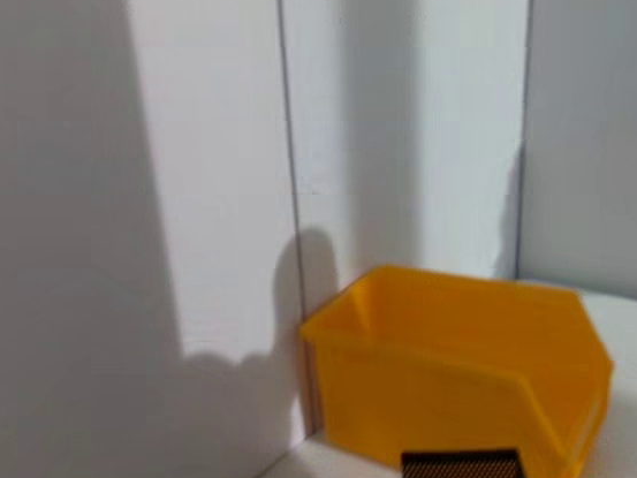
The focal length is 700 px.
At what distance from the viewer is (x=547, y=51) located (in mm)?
796

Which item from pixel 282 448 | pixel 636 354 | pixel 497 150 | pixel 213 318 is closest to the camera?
pixel 213 318

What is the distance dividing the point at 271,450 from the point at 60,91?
346mm

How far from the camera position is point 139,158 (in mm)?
444

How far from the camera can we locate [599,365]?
22.75 inches

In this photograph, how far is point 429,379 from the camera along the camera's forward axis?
51.9cm

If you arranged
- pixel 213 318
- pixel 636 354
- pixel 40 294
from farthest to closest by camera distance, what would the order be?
1. pixel 636 354
2. pixel 213 318
3. pixel 40 294

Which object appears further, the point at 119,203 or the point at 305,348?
the point at 305,348

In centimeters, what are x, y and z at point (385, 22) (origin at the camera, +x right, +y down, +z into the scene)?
(5.7, -18.6, 60.9)

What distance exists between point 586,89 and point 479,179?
149 mm

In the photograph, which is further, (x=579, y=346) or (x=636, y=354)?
(x=636, y=354)

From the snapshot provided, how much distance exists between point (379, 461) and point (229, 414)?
13.5 centimetres

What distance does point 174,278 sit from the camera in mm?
482

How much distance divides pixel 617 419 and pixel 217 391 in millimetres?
346

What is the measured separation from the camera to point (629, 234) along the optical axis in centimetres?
81.0

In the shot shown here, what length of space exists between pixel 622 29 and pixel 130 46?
1.782 feet

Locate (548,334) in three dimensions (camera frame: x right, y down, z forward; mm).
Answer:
(192, 80, 593)

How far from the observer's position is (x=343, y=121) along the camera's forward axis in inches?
23.29

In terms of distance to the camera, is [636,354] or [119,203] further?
[636,354]

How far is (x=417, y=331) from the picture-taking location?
656 millimetres

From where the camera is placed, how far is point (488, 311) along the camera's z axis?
0.614 meters

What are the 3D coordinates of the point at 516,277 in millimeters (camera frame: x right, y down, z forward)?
(259, 50, 926)

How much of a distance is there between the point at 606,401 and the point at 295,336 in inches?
10.12
